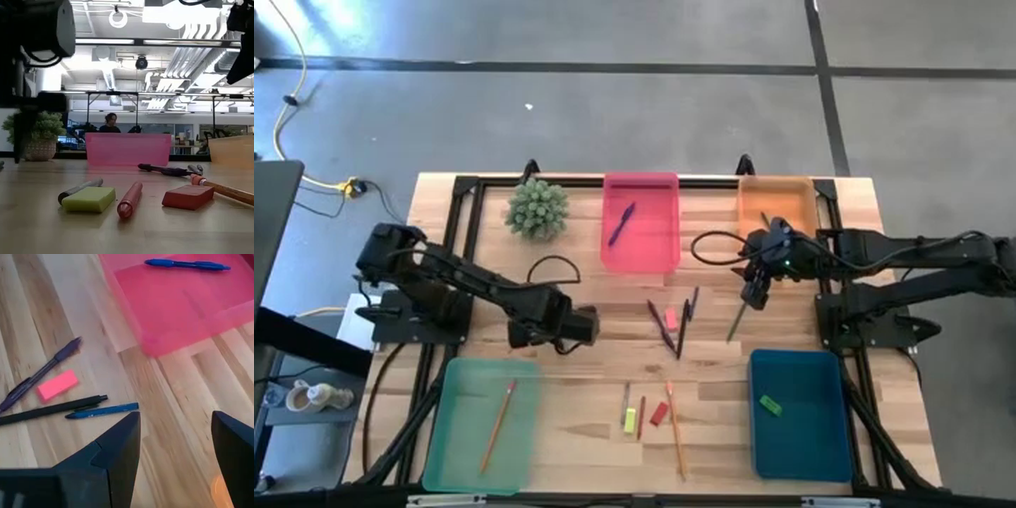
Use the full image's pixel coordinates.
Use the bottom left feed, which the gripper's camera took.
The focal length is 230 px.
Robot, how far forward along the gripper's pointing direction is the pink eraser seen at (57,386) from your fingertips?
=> roughly 16.7 centimeters
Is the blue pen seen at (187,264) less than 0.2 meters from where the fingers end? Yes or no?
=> no
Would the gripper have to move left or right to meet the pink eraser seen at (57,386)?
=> left
